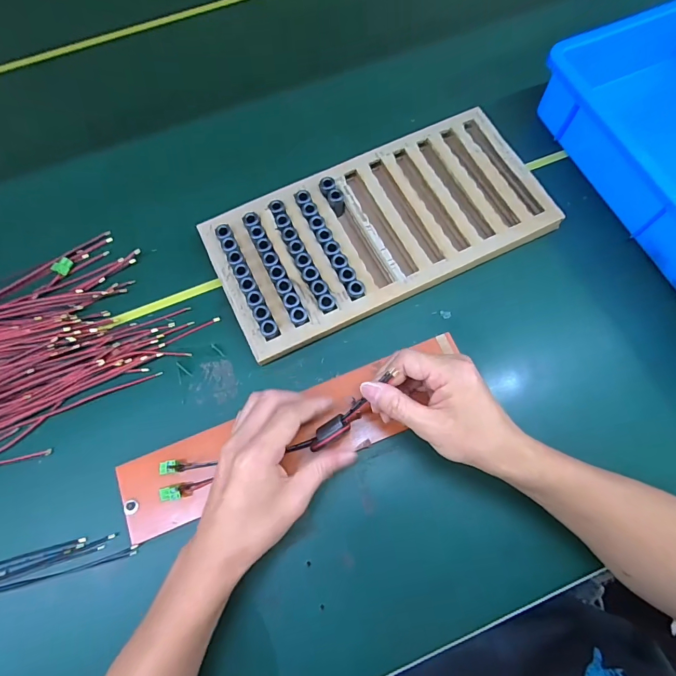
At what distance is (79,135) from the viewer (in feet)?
2.000

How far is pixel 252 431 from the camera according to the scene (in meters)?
0.317

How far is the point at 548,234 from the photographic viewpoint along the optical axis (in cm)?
44.2

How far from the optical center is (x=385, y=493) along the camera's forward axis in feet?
1.239

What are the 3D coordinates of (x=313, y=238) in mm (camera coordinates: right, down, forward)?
(-26, -105, 428)

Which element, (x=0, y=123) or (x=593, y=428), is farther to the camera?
(x=0, y=123)

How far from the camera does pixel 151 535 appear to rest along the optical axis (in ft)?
1.162

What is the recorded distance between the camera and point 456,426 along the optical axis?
308 millimetres

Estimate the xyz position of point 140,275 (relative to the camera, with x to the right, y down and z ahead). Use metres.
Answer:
(-0.219, -0.069, 0.448)

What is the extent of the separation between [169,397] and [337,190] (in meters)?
0.284

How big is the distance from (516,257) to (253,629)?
0.433 meters

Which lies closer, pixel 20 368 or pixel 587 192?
pixel 20 368

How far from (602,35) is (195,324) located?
53.3 cm

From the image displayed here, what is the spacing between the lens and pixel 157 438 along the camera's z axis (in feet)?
1.311

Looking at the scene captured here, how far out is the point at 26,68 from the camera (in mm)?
557

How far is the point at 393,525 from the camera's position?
1.234ft

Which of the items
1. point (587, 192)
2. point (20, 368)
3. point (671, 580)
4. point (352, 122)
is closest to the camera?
point (671, 580)

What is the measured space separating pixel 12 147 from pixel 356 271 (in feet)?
1.740

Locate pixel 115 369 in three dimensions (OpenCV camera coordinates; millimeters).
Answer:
(-224, 32, 406)

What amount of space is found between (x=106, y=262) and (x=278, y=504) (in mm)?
339

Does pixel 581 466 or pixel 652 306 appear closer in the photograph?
pixel 581 466

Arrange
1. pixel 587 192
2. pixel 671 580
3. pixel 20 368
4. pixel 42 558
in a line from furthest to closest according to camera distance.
pixel 587 192, pixel 20 368, pixel 42 558, pixel 671 580

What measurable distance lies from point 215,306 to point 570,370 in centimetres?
37.5
